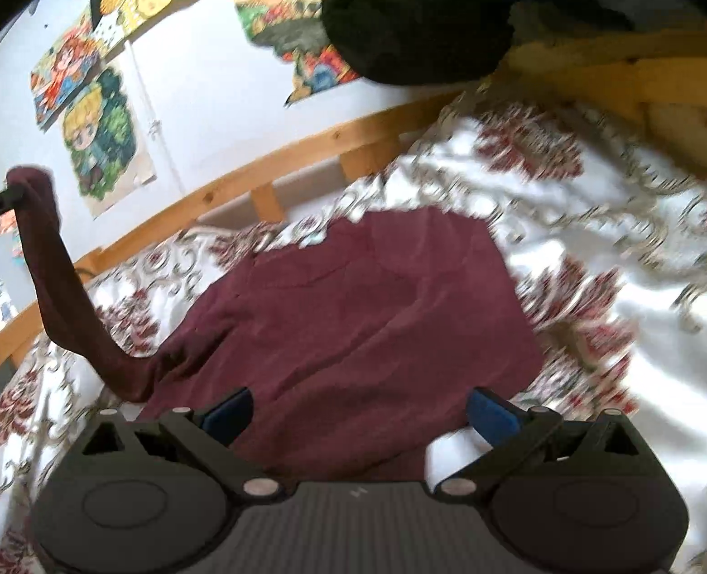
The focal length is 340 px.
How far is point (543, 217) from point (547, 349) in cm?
16.5

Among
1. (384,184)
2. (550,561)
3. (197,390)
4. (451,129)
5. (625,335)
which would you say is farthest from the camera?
(384,184)

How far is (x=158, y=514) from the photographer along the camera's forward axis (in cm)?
4.1

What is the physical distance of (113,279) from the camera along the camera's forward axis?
56.8cm

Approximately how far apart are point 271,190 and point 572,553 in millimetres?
681

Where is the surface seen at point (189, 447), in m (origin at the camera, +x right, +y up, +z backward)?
(-0.038, -0.036, -0.065)

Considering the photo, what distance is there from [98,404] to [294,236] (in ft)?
1.361

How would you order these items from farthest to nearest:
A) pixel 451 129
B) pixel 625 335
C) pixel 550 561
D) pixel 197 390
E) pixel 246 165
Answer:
1. pixel 246 165
2. pixel 451 129
3. pixel 197 390
4. pixel 625 335
5. pixel 550 561

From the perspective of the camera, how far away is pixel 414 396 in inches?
8.10

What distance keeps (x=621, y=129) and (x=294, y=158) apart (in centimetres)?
54.9

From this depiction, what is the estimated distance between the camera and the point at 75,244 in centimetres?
74.3

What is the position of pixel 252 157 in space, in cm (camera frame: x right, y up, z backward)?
(-21.8, 28.3, -67.2)

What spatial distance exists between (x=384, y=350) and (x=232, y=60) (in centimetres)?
70.0

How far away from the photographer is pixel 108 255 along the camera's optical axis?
0.694m

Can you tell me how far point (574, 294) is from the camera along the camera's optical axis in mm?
188

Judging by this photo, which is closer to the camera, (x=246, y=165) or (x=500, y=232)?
(x=500, y=232)

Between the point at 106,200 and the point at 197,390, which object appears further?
the point at 106,200

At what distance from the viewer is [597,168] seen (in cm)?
28.3

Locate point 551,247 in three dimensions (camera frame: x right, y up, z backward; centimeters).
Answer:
(16.0, 3.4, -24.0)

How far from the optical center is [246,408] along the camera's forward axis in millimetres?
110

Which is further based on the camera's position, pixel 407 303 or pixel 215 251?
pixel 215 251

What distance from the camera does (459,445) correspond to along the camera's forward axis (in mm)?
169

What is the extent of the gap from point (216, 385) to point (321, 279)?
16.5 cm
